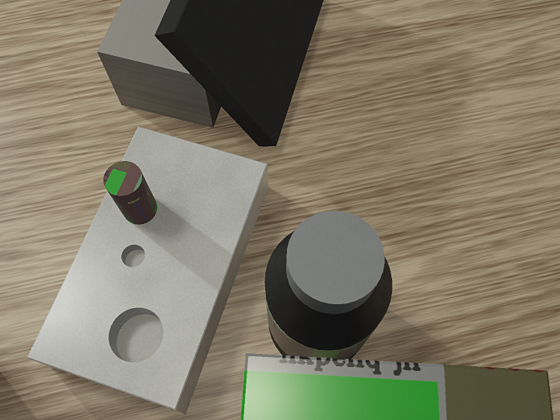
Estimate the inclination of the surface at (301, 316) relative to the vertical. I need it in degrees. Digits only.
27
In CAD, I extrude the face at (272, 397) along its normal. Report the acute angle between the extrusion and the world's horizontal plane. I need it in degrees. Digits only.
90
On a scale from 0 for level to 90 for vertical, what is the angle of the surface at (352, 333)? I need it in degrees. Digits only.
63
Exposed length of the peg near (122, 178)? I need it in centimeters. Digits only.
3.1
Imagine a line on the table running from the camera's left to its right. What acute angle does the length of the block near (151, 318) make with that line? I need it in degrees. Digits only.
72
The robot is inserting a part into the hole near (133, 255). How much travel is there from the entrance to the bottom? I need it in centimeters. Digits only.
0.7
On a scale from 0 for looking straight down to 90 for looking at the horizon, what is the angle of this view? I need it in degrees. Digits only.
23
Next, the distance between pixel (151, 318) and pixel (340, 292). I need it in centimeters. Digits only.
10.9
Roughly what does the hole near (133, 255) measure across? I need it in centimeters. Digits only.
1.0
